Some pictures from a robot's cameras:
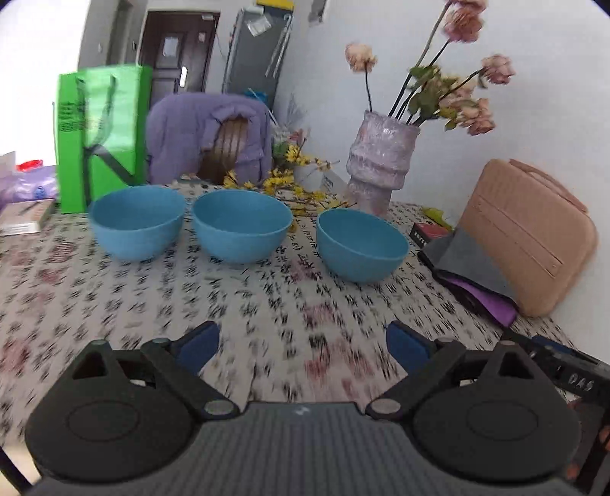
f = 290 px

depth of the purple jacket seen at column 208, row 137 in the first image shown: 1.009 metres
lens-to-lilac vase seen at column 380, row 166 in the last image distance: 0.540 metres
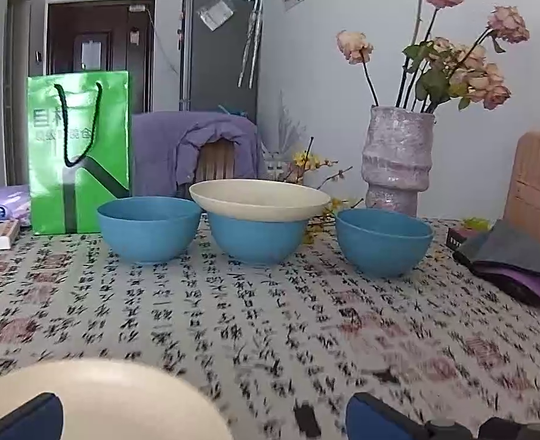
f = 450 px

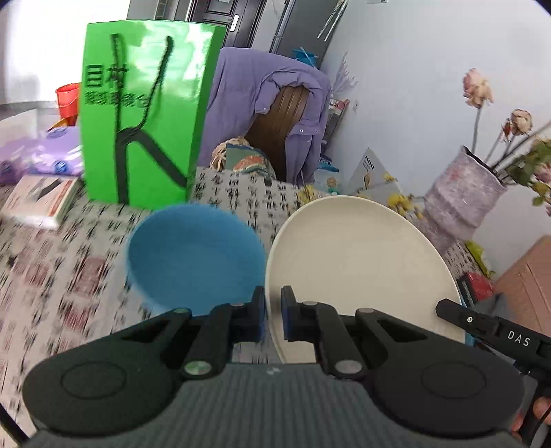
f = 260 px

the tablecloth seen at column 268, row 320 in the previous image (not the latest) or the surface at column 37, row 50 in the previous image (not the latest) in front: The tablecloth seen at column 268, row 320 in the previous image (not the latest)
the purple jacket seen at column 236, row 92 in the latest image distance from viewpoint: 0.826 metres
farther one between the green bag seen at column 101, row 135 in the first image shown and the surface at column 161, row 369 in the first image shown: The green bag seen at column 101, row 135 in the first image shown
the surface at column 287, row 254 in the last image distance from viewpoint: 0.181 metres
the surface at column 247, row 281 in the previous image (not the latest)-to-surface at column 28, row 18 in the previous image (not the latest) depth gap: 3.050 metres
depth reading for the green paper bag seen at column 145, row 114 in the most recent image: 0.257 metres
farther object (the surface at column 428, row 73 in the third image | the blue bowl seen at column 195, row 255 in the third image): The surface at column 428, row 73 in the third image
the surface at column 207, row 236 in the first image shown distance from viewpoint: 0.345 metres
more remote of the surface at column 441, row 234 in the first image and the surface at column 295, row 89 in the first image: The surface at column 295, row 89 in the first image
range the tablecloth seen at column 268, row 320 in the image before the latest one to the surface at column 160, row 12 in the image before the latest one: 4.852 metres
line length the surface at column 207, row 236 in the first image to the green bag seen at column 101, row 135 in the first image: 0.289 metres
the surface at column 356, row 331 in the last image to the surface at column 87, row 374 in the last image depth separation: 0.044 metres
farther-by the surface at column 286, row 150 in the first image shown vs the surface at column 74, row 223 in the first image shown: 1.512 metres
